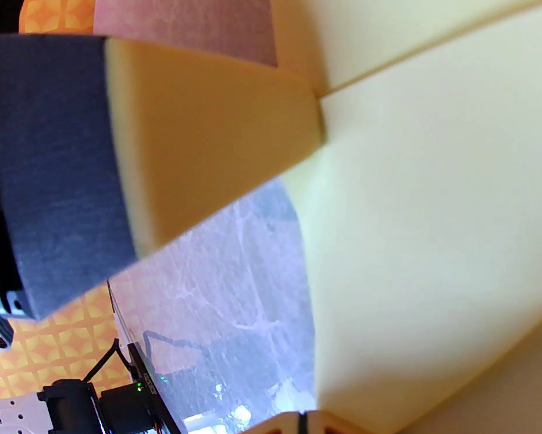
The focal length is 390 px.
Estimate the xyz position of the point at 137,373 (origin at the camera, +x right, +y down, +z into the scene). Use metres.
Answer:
(-0.168, 0.192, 0.436)

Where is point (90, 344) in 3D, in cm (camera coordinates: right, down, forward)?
(-35.4, 24.3, 66.5)

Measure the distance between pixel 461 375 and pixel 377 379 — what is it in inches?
0.85

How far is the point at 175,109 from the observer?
5.6 cm

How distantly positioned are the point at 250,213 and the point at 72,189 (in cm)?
6.4

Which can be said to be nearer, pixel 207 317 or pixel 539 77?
pixel 539 77

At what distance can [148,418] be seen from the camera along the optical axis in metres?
0.388

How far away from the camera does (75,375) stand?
65.8 centimetres

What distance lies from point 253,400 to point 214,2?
0.482ft

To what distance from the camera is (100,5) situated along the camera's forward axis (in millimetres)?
424

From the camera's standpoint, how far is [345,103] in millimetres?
71

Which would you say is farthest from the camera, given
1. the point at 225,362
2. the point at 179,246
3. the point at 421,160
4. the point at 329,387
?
the point at 179,246

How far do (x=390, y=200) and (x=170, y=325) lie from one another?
8.21 inches

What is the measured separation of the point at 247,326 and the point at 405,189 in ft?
0.280

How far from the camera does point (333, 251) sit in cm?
8.1

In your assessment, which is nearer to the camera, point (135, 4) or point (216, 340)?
point (216, 340)

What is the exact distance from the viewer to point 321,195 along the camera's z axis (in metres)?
0.082

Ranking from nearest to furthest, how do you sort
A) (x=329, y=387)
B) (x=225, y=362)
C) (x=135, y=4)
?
(x=329, y=387), (x=225, y=362), (x=135, y=4)

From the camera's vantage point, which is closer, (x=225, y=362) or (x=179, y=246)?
(x=225, y=362)

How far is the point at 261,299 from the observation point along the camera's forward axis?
11.8 cm

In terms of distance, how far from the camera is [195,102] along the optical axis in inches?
2.26

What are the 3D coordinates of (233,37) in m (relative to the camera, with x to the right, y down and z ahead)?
(-0.012, -0.055, 0.109)
